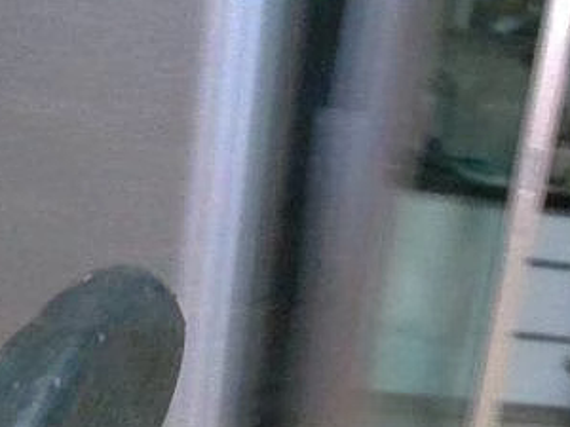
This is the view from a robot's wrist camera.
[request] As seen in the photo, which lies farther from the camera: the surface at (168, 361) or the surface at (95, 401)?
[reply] The surface at (168, 361).
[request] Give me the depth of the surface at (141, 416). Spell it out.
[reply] Nine centimetres.
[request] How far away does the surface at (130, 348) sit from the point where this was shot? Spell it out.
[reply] Eight centimetres.
